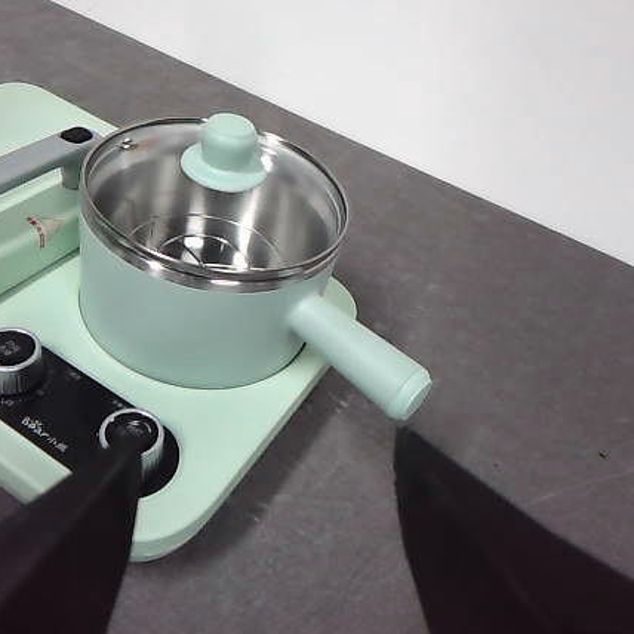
Please tell me how long the lid seen at (222, 184) is. Answer in a sentence.
=> Judging from the image, the lid seen at (222, 184) is about 0.153 m long.
Estimate how far from the lens the lid seen at (222, 184) is. Answer in a sentence.
=> The lid seen at (222, 184) has a depth from the camera of 0.363 m.
